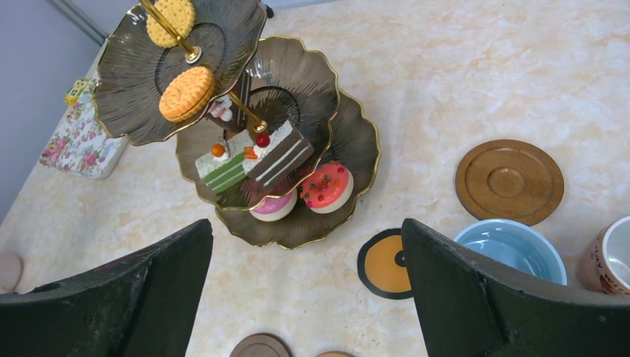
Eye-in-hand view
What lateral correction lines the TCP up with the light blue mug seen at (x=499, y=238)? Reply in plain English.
Measured sideways from the fingers, the position of the light blue mug seen at (x=499, y=238) is 18.8 centimetres right.
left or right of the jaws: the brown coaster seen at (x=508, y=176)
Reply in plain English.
To grasp the brown coaster seen at (x=508, y=176), the jaws have to slide right.
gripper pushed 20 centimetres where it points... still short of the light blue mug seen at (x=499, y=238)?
No
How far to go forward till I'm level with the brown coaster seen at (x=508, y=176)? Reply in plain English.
Along the tool axis, the brown coaster seen at (x=508, y=176) sits beyond the tool tip by 16.2 centimetres.
